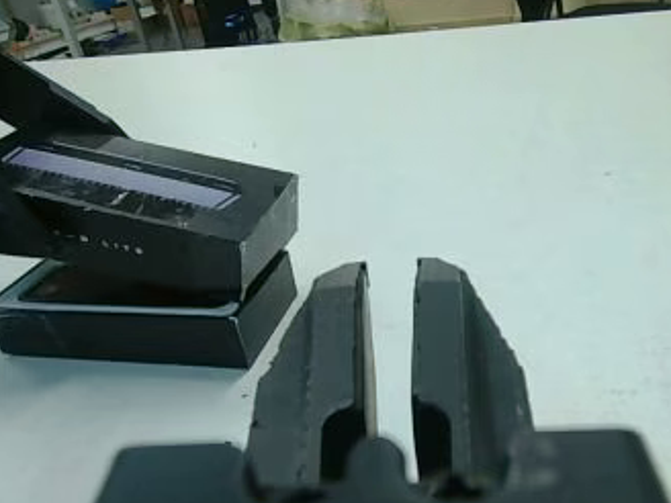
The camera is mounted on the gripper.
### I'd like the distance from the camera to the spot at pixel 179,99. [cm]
Around 59.9 centimeters

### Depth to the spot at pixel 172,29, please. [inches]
Around 163.0 inches

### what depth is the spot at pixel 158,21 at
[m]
Around 4.268 meters

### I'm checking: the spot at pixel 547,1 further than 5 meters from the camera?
No

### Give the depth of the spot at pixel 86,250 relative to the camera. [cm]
Around 23.0 centimeters

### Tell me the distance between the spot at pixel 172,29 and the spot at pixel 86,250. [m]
Around 4.263 meters

